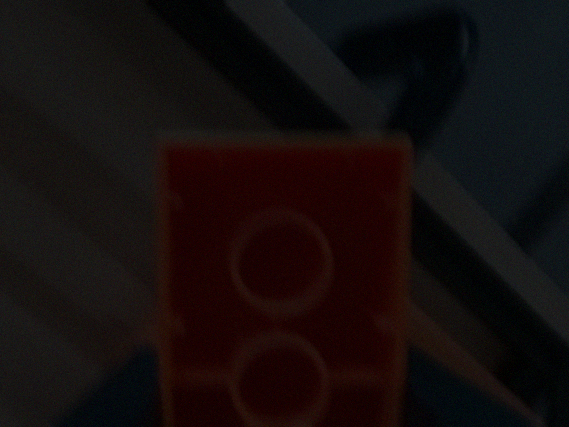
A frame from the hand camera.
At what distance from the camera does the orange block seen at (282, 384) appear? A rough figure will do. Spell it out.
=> Nine centimetres
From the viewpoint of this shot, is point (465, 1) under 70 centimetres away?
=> No
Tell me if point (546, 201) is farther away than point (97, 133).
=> Yes
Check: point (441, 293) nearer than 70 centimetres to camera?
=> Yes
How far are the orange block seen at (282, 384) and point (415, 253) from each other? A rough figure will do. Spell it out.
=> Twenty-eight centimetres
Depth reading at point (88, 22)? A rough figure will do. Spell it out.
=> Thirty-one centimetres
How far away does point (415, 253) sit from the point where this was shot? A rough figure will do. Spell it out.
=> Thirty-six centimetres
